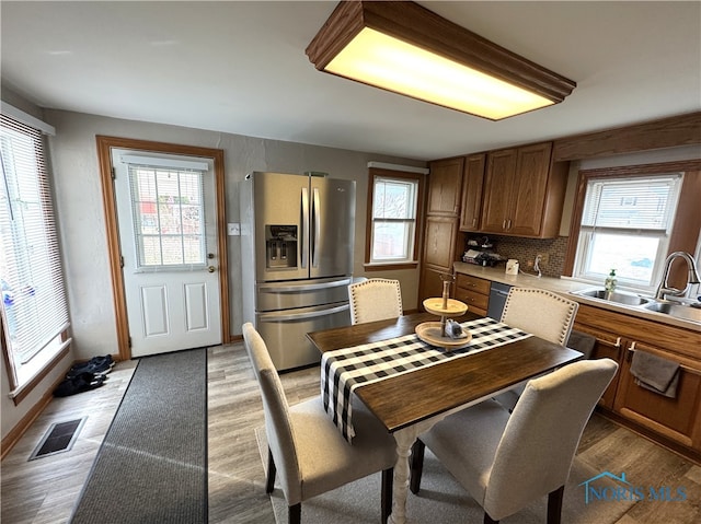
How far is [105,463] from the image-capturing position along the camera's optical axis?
1709 millimetres

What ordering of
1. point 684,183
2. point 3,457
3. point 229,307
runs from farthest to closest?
1. point 229,307
2. point 684,183
3. point 3,457

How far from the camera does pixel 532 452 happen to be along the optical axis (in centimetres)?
107

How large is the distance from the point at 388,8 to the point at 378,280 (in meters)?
1.56

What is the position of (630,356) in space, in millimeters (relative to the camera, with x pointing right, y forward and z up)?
(1918, 2039, -645)

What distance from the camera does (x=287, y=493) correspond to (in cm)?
114

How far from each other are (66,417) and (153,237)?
149 cm

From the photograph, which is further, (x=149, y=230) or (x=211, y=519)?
(x=149, y=230)

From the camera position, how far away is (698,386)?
1777mm

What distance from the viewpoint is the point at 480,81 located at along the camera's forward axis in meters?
1.43

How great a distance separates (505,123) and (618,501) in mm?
2453

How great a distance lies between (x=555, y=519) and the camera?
1330 mm

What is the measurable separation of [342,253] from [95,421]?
7.18 feet

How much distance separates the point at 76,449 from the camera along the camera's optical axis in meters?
1.81

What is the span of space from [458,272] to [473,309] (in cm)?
43

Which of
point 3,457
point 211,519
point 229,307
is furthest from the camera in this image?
point 229,307

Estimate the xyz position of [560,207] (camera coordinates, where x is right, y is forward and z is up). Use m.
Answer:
(2.06, 2.92, 0.54)

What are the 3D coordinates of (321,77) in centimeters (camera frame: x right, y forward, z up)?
(-16, 162, 101)

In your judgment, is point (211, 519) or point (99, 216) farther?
point (99, 216)

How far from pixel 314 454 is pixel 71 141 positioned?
298 centimetres

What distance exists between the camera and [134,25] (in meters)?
1.21

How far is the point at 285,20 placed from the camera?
1166 mm

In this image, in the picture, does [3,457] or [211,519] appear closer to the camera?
[211,519]
